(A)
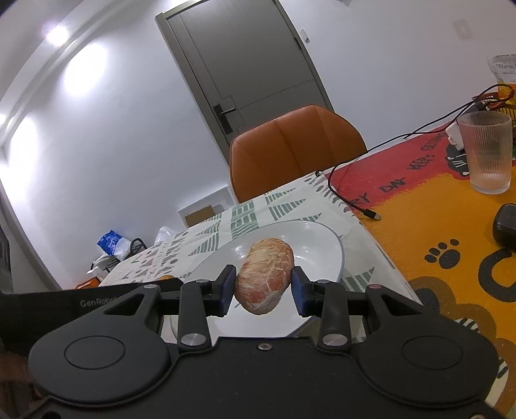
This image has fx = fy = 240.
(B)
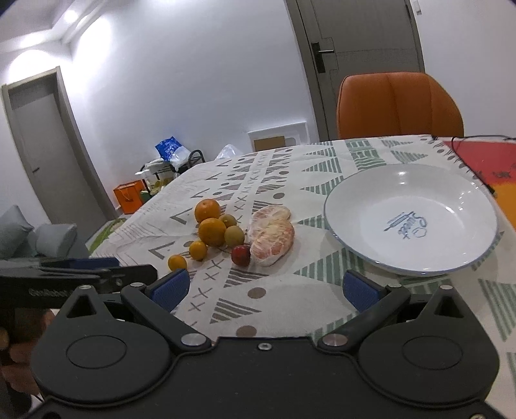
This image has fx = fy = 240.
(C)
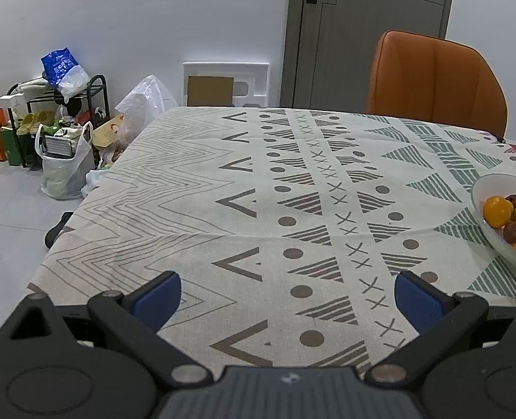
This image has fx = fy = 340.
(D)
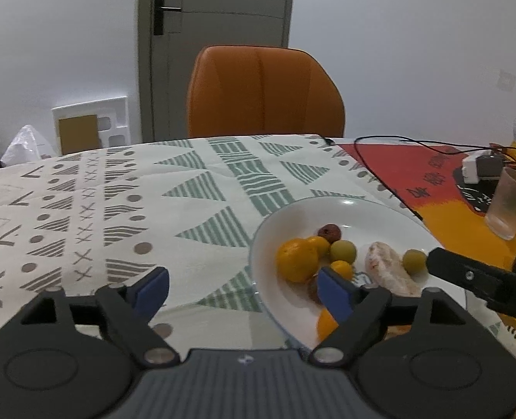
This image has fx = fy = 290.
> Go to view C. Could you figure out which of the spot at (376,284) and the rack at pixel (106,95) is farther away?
the rack at pixel (106,95)
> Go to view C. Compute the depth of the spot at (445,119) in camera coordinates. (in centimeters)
approx. 83.6 cm
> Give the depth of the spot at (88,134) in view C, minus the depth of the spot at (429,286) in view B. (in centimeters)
133.1 cm
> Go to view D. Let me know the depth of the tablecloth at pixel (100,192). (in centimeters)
approx. 33.1 cm
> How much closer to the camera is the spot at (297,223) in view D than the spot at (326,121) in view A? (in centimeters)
48.9 cm
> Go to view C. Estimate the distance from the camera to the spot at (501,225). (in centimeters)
approx. 31.9 cm
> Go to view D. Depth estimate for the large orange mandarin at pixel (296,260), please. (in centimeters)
approx. 23.3 cm
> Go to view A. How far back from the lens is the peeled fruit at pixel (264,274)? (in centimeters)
approx. 11.8 cm
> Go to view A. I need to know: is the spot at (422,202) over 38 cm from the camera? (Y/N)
N
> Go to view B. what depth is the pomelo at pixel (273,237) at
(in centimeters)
approx. 26.7 cm
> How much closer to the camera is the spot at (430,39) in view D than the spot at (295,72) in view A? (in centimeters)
81.3 cm
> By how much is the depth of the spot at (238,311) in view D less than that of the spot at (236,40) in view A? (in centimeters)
116.8 cm
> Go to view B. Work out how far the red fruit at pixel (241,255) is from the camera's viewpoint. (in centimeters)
approx. 25.9 cm
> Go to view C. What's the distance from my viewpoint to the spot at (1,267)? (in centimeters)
approx. 115.0 cm
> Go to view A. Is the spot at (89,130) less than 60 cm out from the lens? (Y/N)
N
